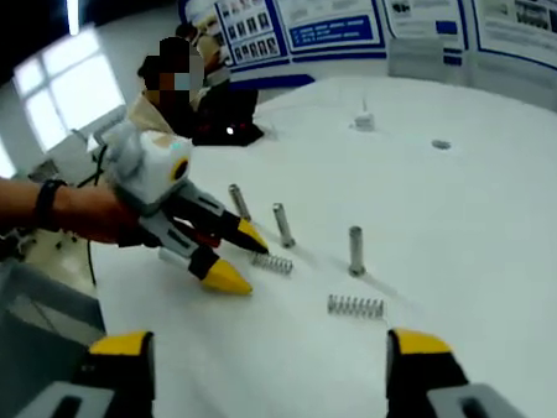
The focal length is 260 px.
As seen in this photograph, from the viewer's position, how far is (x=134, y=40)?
3192 mm

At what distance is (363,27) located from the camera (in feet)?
5.875

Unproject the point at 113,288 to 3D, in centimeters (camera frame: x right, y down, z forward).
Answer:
(-23.9, 11.6, 30.9)

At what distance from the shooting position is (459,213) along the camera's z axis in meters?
0.270

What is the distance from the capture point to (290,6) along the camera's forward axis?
2125 mm

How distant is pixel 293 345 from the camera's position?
0.667ft

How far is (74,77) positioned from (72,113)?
606 mm

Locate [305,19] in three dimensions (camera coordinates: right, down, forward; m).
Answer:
(0.284, -1.933, 2.120)

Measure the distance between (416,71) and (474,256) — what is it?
1799mm

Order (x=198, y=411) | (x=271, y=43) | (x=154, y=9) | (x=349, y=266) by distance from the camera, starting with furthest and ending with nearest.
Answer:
(x=154, y=9), (x=271, y=43), (x=349, y=266), (x=198, y=411)

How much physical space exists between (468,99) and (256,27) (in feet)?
9.517

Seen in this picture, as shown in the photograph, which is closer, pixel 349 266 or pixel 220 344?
pixel 220 344

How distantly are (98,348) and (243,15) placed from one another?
3.599m

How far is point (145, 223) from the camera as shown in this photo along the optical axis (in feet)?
0.732

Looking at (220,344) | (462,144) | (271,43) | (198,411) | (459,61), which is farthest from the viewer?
(271,43)

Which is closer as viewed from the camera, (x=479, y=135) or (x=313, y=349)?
(x=313, y=349)

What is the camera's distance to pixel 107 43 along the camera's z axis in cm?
291.8

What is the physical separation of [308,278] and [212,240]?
123 millimetres

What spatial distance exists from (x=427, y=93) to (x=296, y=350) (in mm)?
836

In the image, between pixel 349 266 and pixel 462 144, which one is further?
pixel 462 144

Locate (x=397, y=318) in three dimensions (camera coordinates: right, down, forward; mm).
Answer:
(106, 96, 197)

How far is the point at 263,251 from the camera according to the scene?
0.961 feet

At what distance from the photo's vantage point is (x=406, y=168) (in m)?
0.373
